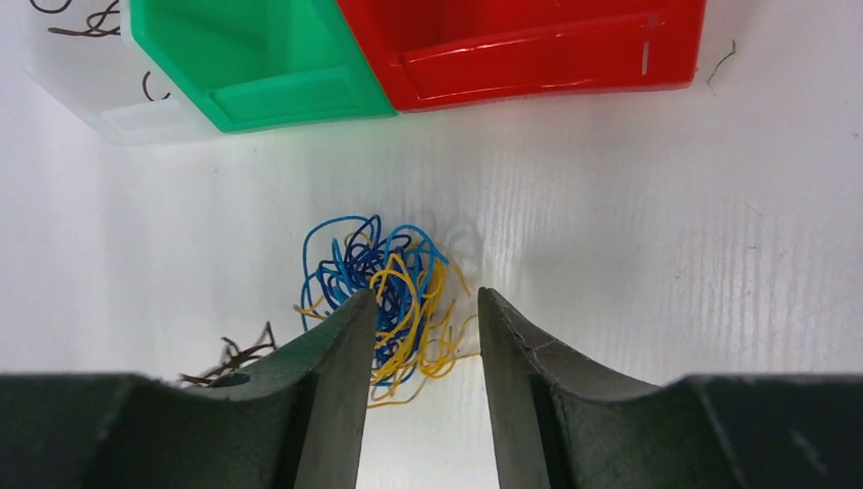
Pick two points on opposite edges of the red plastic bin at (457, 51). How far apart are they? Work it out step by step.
Real size ≈ 12.0 cm
Edges: (365, 55), (696, 55)
Size in pixels = 696 − 365 = 331 px
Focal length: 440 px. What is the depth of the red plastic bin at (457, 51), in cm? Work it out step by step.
Distance = focal length × real size ÷ size in pixels = 440 × 12.0 ÷ 331 = 16.0 cm
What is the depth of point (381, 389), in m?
0.259
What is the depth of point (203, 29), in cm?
23.5
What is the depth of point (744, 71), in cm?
16.5
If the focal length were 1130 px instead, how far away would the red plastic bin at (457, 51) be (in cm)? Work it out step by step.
Distance = focal length × real size ÷ size in pixels = 1130 × 12.0 ÷ 331 = 41.0 cm
